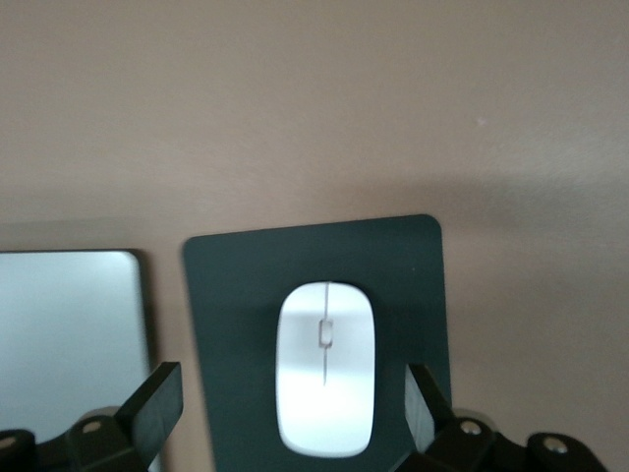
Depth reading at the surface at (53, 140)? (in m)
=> 0.244
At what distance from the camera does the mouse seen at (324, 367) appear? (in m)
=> 0.231
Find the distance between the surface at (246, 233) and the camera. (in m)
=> 0.240
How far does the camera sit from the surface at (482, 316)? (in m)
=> 0.237
